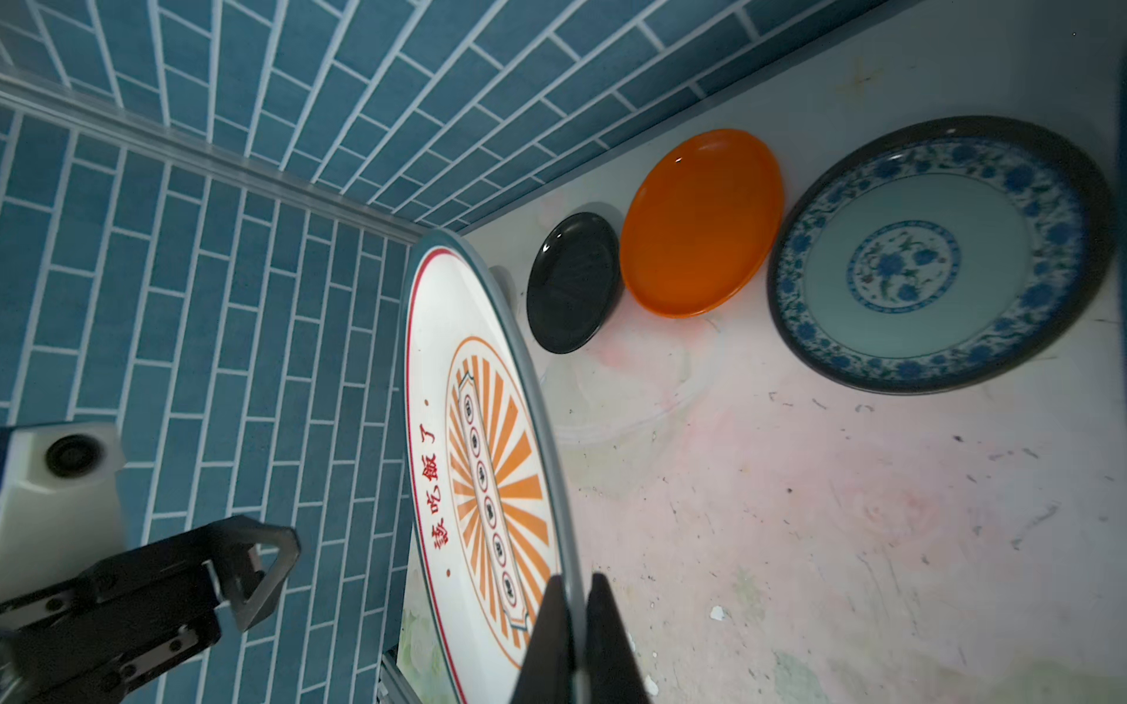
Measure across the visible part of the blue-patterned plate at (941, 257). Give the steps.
Actual span ≈ 14.6 cm
Edges: (892, 133), (989, 376)
Apparent span = √((989 − 892)² + (376 − 133)²) = 262 px
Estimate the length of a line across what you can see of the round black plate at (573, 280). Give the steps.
Actual span ≈ 14.8 cm
Edges: (573, 215), (573, 350)
Apparent span = 350 − 215 = 135 px
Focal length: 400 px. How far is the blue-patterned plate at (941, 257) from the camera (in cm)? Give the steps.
Depth = focal length × actual span / apparent span = 400 × 14.6 / 262 = 22.3 cm
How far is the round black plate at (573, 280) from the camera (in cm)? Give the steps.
Depth = focal length × actual span / apparent span = 400 × 14.8 / 135 = 43.9 cm
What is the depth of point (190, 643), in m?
0.221
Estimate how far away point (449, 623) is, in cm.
18.9
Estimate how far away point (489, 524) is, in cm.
16.2
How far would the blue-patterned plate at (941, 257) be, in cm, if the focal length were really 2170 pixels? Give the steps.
Depth = focal length × actual span / apparent span = 2170 × 14.6 / 262 = 120.9 cm
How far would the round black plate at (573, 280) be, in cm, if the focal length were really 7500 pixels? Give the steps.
Depth = focal length × actual span / apparent span = 7500 × 14.8 / 135 = 822.2 cm
